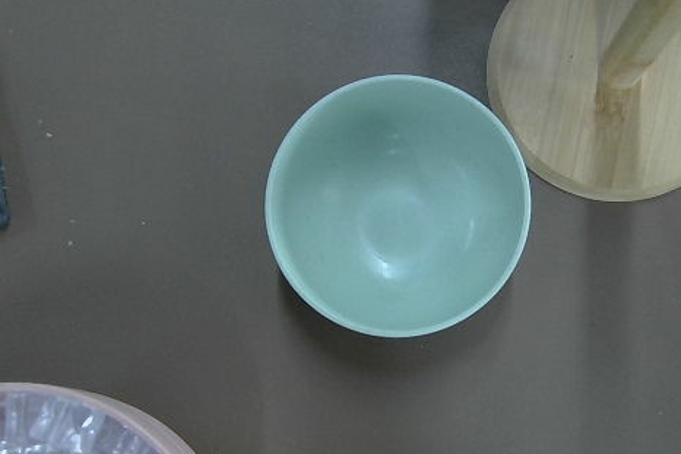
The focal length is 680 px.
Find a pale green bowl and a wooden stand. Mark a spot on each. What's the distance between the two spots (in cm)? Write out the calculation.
Pale green bowl: at (399, 205), depth ≈ 39.1 cm
Wooden stand: at (621, 75), depth ≈ 36.8 cm
Difference in the image plane ≈ 13.9 cm
Depth difference = 39.1 - 36.8 = 2.3 cm
Straight-line distance = sqrt(difference in the image plane^2 + depth difference^2) = sqrt(13.9^2 + 2.3^2) = 14.1 cm
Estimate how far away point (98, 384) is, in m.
0.400
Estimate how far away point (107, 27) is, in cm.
41.6
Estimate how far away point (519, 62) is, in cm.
39.2
